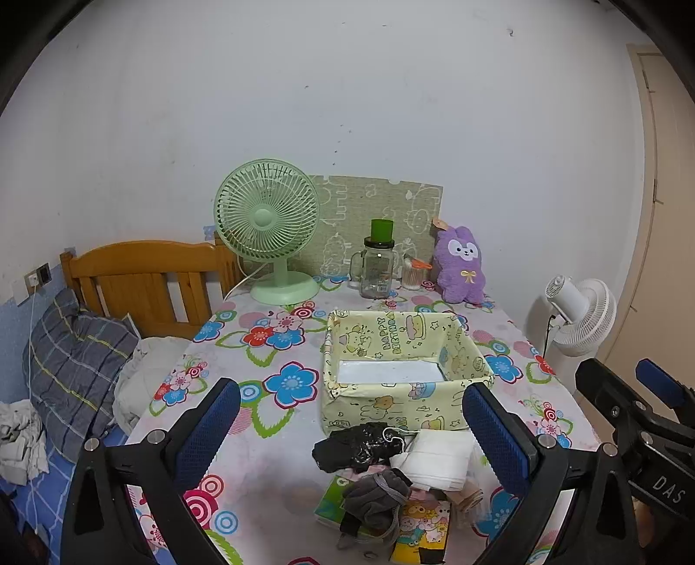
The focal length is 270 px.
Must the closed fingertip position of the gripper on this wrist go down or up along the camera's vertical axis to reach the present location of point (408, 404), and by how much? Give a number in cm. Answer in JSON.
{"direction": "down", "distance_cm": 7.3}

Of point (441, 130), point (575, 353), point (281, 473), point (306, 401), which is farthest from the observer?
point (575, 353)

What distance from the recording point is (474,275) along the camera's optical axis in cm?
63.5

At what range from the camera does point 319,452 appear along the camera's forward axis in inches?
10.29

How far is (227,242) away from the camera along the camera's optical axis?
508mm

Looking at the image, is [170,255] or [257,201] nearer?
[257,201]

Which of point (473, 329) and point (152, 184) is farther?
point (152, 184)

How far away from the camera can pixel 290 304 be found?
60.2 cm

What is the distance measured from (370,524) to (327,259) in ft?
2.181

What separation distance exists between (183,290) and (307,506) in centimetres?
76.6

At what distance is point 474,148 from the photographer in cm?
60.4

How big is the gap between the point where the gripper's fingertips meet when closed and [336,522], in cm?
17.8

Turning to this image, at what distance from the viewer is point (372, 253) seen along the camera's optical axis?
60.8 centimetres

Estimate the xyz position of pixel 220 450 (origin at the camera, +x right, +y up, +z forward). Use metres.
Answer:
(-0.160, -0.180, 0.265)

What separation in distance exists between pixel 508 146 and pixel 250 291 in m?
0.845

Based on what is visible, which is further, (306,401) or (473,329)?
(473,329)

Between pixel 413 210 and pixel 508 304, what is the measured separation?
0.490 meters

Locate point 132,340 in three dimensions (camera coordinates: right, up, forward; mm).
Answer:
(-749, -128, 686)

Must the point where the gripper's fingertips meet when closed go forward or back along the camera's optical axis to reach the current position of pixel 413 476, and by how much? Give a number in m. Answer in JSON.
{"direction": "forward", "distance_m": 0.081}

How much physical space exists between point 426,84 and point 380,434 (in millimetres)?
790

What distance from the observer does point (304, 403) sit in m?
0.351

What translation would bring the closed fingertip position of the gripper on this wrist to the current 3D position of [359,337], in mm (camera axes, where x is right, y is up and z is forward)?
(14, -16, 269)

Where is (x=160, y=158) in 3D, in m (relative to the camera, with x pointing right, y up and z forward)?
(-0.577, 0.440, 0.570)

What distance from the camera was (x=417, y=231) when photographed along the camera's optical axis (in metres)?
0.721

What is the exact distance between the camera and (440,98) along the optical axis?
53.7 centimetres

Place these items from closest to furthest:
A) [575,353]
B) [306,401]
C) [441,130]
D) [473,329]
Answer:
[306,401]
[473,329]
[441,130]
[575,353]

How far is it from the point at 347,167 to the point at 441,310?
0.435 meters
